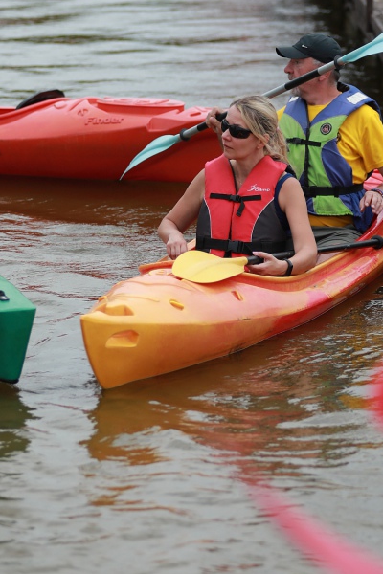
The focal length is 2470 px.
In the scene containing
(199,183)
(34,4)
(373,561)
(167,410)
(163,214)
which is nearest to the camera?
(373,561)

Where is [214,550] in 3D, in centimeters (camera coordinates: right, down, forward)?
(6, 65, 608)

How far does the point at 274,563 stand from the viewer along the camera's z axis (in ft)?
19.6

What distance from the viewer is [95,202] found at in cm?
1206

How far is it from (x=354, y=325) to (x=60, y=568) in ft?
10.8

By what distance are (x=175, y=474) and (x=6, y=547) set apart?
801mm

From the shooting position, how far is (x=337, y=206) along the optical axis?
31.7 feet

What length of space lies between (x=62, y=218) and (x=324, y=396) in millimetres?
3984

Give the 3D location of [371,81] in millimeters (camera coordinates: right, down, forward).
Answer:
(1200, -1373, 16467)

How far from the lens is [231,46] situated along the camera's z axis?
17613mm

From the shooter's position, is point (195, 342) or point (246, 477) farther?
point (195, 342)

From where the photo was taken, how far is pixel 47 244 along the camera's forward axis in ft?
35.5

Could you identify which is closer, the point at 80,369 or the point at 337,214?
the point at 80,369

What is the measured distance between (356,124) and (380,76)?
728 centimetres

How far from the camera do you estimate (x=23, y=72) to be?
16.5 meters

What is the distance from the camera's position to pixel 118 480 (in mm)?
6736

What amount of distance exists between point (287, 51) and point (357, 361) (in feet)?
5.68

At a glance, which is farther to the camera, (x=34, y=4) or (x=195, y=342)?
(x=34, y=4)

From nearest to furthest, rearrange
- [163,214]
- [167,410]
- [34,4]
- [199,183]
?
[167,410], [199,183], [163,214], [34,4]

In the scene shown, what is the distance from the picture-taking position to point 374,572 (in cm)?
586

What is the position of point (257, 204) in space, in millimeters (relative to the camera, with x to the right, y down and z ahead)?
(233, -294, 8750)

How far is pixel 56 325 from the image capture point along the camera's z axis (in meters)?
8.88

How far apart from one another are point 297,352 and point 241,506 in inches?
84.5
